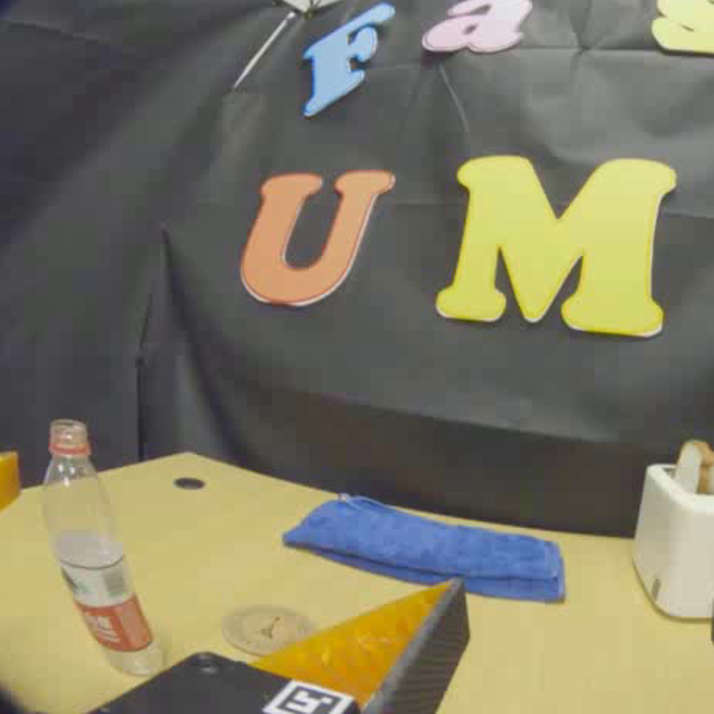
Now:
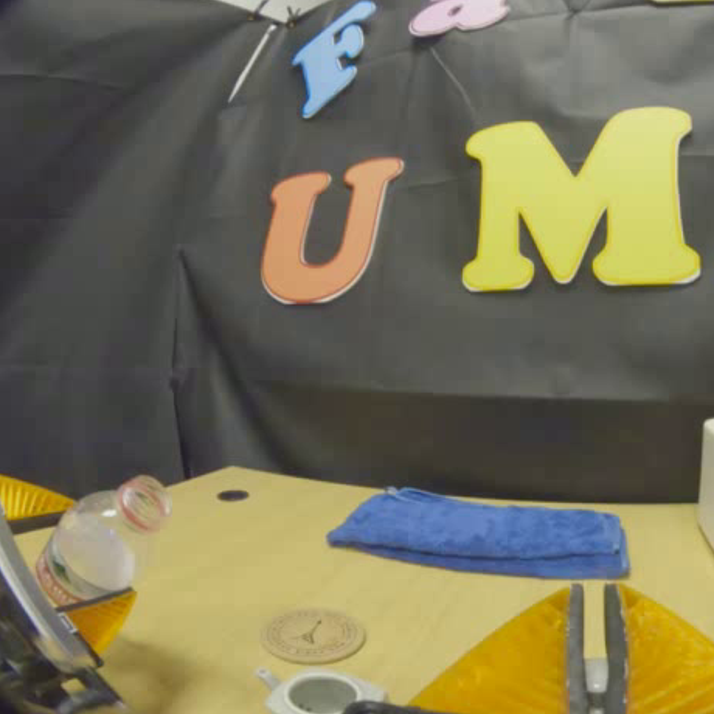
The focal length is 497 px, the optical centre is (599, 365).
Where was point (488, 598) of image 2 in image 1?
hidden
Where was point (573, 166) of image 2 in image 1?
[557, 209]
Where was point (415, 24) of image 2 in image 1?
[429, 37]
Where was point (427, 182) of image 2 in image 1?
[415, 201]
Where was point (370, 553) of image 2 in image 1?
[323, 556]
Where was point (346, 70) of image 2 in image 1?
[354, 73]
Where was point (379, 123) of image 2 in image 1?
[378, 133]
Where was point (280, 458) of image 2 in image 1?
[236, 452]
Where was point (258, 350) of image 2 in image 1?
[228, 343]
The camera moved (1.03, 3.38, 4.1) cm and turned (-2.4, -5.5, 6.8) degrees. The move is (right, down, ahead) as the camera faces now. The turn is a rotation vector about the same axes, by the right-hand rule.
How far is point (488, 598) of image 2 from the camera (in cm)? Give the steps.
Match in image 1: hidden, so can't triangulate
Depth ≈ 42.1 cm
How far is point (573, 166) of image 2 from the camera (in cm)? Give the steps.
Match in image 1: (557, 209)
Lens distortion: too large to triangulate
Depth ≈ 67.9 cm
